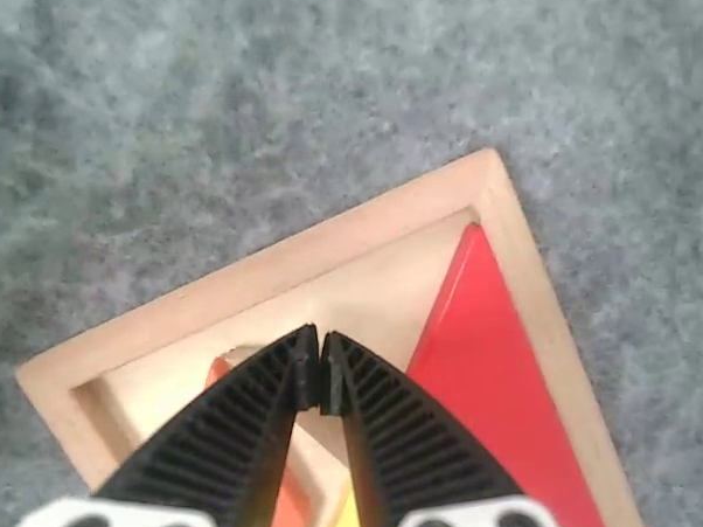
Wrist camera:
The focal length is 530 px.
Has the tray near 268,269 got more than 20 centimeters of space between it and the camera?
No.
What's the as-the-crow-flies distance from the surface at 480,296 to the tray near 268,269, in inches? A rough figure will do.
Approx. 2 inches.
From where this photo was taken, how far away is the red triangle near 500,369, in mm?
Approx. 132 millimeters.
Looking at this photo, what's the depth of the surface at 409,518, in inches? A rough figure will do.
Approx. 3 inches.
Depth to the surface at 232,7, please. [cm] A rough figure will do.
Approx. 11 centimeters.
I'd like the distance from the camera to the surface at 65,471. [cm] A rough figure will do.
Approx. 14 centimeters.
